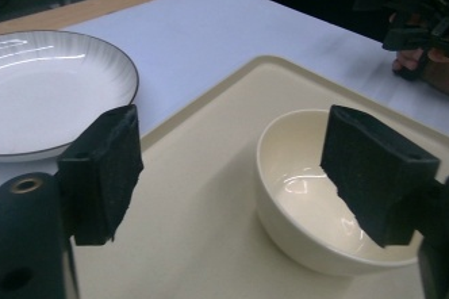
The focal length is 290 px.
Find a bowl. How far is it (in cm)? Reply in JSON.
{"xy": [314, 217], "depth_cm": 23.4}
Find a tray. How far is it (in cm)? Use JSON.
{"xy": [194, 252], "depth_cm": 20.0}
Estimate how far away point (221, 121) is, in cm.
29.9
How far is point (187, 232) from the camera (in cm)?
21.0
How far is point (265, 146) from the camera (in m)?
0.216
